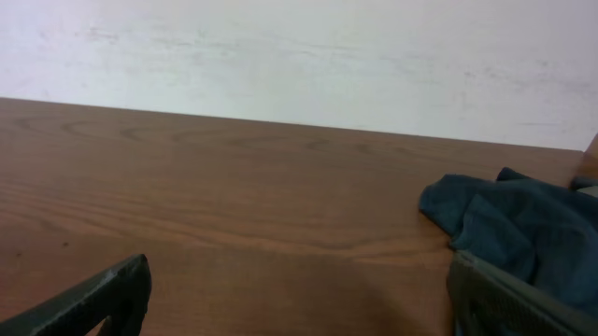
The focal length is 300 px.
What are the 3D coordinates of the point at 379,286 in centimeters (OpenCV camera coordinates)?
(8.1, 11.5, 29.2)

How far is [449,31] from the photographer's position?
48.8cm

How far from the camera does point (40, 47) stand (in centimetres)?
57.0

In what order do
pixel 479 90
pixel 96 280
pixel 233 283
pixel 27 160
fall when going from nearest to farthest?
1. pixel 96 280
2. pixel 233 283
3. pixel 27 160
4. pixel 479 90

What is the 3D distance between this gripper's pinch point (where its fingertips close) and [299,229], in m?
0.26

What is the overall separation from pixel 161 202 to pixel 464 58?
521 mm

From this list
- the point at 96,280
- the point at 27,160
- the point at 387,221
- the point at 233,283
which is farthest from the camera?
the point at 27,160

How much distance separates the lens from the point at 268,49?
53.2cm

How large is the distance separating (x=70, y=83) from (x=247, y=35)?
0.38m

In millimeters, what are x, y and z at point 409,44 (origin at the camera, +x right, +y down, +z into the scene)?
(189, -205, 504)

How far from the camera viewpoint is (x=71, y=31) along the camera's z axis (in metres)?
0.55

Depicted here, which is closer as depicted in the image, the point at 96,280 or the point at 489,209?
the point at 96,280

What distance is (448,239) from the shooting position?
353 millimetres

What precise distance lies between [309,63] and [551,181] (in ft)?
1.44

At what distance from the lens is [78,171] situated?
1.365ft

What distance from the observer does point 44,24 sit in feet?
1.80

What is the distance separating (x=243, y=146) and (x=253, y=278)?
0.888 feet

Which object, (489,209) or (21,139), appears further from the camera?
(21,139)

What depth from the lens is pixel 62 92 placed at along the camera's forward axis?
0.61m

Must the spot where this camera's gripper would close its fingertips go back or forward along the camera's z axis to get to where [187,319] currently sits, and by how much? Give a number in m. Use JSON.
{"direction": "forward", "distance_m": 0.155}

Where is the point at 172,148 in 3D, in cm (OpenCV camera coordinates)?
(-20.0, -2.9, 48.8)

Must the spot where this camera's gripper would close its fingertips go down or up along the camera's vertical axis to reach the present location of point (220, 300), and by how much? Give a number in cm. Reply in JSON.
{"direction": "down", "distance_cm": 8.3}

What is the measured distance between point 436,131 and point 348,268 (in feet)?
1.25

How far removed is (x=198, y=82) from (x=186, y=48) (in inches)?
2.50

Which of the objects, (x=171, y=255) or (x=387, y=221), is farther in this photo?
(x=387, y=221)

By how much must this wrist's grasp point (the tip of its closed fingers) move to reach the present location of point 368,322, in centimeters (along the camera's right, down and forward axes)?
(6.2, 9.9, 16.4)

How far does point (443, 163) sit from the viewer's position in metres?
0.51
